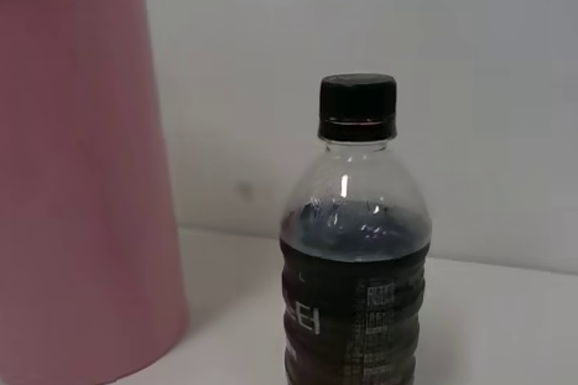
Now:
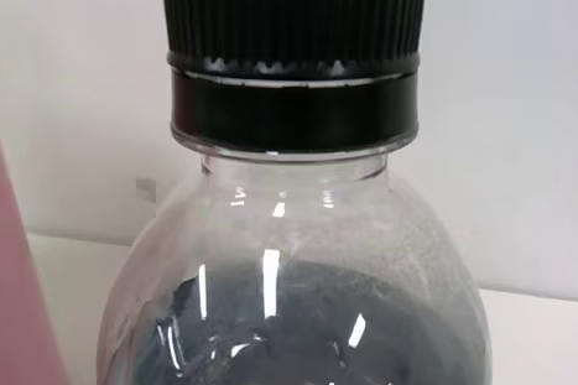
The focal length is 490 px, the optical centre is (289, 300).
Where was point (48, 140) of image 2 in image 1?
[178, 154]
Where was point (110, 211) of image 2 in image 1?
[217, 205]
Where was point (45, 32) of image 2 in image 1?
[182, 79]
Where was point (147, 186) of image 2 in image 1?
[246, 189]
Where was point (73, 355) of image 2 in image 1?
[190, 296]
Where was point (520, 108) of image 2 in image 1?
[527, 117]
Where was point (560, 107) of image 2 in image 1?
[558, 115]
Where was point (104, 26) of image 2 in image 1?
[222, 73]
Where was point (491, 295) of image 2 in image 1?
[515, 270]
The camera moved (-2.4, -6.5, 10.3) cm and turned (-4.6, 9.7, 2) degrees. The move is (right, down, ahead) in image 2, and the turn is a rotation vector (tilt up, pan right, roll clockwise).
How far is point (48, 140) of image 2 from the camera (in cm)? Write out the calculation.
In image 1: (178, 154)
Lens distortion: small
Without the rotation = (178, 154) rotated by (4.6, -9.7, -2) degrees = (75, 106)
Parallax in y = 106 - 140 = -34 px
Pixels from centre = 106 - 300 = -194 px
Depth = (focal length × move down - pixels from centre × move ahead) / parallax = (490 × (-6.5) - (-194) × 10.3) / (-34) = (-3185 - (-1998.2)) / (-34) = -1186.8 / (-34) = 34.9 cm
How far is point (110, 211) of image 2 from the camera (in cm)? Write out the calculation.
In image 1: (217, 205)
Lens distortion: small
Without the rotation = (217, 205) rotated by (4.6, -9.7, -2) degrees = (123, 163)
Parallax in y = 163 - 211 = -48 px
Pixels from centre = 163 - 300 = -137 px
Depth = (focal length × move down - pixels from centre × move ahead) / parallax = (490 × (-6.5) - (-137) × 10.3) / (-48) = (-3185 - (-1411.1)) / (-48) = -1773.9 / (-48) = 37.0 cm
